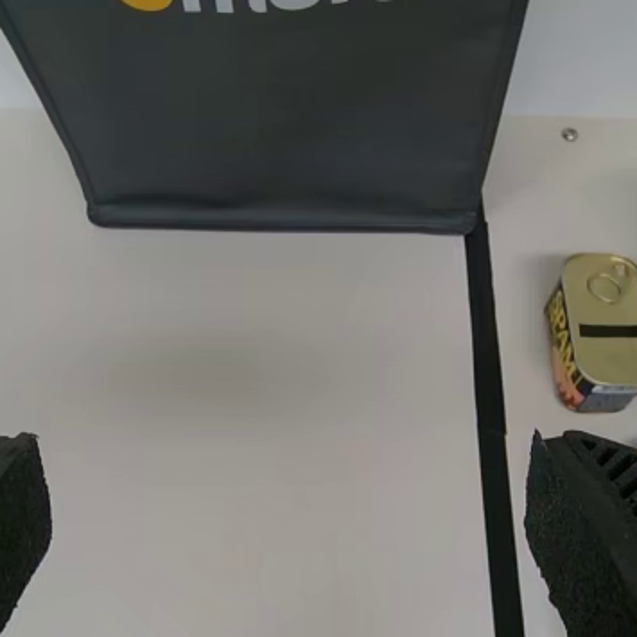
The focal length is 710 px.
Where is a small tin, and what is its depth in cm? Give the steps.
Location: (607, 350)
Edges: (593, 254), (612, 411)
Size in pixels = sqrt((612 - 593)^2 + (411 - 254)^2) = 158 px
Physical size ≈ 10.9 cm
Depth = focal length * physical size / size in pixels = 710 * 10.9 / 158 = 49.0 cm
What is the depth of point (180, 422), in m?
0.474
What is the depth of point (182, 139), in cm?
46.8
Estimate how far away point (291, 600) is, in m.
0.426
